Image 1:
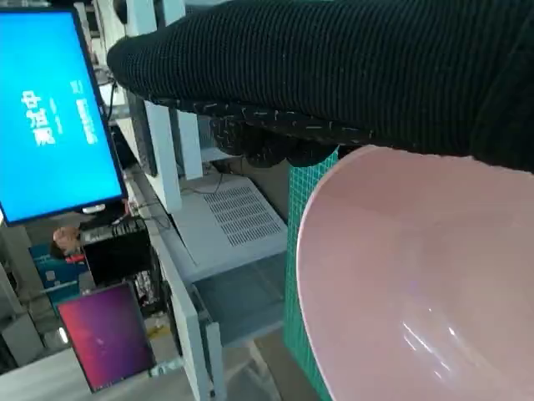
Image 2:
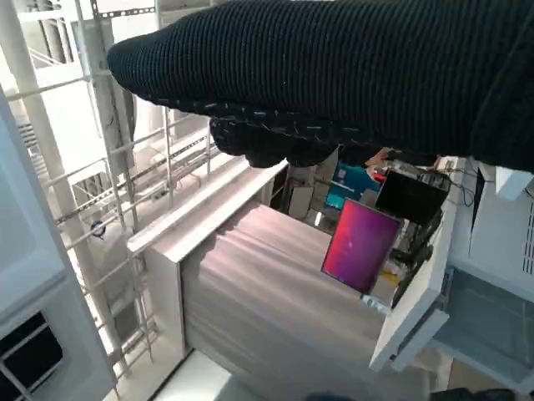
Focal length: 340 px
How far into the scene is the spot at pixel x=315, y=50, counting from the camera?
approx. 66 mm
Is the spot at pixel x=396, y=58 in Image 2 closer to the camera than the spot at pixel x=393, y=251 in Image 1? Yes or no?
yes
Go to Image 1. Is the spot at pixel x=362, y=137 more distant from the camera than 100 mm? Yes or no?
no
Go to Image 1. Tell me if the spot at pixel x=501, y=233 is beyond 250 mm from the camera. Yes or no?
no
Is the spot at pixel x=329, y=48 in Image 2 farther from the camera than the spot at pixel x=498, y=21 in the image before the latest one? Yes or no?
yes
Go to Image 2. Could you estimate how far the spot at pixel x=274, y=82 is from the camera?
approx. 71 mm
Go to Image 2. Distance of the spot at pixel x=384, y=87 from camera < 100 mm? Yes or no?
yes
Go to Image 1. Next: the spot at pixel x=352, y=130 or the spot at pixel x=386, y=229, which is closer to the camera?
the spot at pixel x=352, y=130
